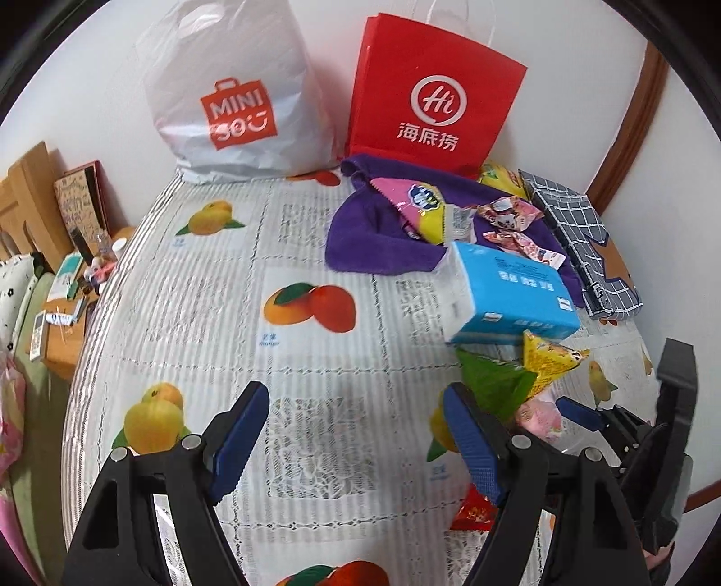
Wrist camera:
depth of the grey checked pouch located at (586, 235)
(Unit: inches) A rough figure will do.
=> Approximately 17 inches
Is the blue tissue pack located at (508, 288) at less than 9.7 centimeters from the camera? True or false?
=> False
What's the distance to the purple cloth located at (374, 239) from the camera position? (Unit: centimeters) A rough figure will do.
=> Approximately 26 centimeters
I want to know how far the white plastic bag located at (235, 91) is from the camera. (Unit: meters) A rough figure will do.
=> Approximately 0.23 meters
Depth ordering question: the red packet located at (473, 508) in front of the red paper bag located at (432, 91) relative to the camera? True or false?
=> True
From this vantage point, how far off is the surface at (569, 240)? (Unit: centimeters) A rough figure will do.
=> Approximately 35 centimeters
